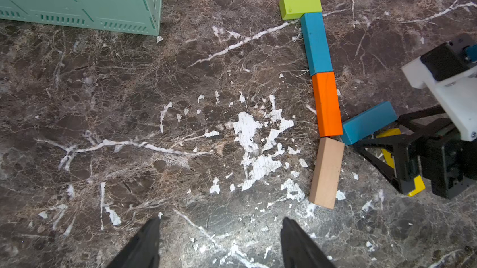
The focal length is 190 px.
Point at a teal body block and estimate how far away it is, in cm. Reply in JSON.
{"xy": [313, 27], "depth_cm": 29.2}
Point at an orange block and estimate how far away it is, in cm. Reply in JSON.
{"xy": [328, 110], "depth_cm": 28.0}
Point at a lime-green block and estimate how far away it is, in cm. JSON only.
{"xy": [296, 4], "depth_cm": 29.3}
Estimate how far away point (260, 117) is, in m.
0.283
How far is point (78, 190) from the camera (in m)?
0.245
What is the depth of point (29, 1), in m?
0.223
